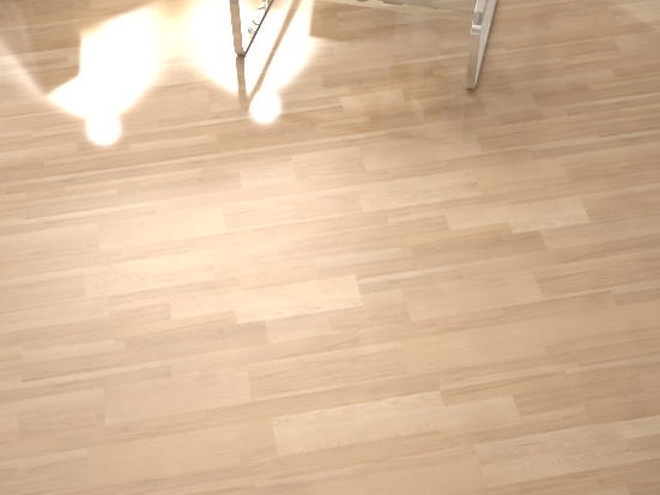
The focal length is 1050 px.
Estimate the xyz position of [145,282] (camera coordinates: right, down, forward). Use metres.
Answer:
(-0.44, 0.08, 2.48)

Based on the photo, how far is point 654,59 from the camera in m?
2.98

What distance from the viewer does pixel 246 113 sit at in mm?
2862

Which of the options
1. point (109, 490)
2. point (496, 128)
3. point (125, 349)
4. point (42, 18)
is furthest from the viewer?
point (42, 18)

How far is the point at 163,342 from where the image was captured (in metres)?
2.36

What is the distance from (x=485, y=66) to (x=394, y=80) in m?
0.27

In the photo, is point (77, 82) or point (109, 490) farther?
point (77, 82)

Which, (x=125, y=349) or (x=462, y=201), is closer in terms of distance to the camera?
(x=125, y=349)

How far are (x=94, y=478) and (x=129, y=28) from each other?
1497 millimetres

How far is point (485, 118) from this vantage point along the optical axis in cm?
283

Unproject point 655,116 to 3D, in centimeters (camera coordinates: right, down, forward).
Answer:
(87, -35, 282)

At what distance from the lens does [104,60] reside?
9.92 feet

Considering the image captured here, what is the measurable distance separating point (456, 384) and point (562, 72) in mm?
1099

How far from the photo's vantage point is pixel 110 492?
2.13 meters

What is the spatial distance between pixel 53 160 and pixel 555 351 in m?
1.37

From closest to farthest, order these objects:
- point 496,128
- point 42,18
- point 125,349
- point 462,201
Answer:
point 125,349
point 462,201
point 496,128
point 42,18

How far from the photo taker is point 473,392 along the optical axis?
7.44ft

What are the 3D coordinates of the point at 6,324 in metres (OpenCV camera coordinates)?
(-0.74, 0.17, 2.40)

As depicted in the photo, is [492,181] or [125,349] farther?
[492,181]

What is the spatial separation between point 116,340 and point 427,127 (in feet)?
3.32

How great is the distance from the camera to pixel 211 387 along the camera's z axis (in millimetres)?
2282

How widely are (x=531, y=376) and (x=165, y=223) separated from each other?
0.95m

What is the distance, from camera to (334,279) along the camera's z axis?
2474 millimetres
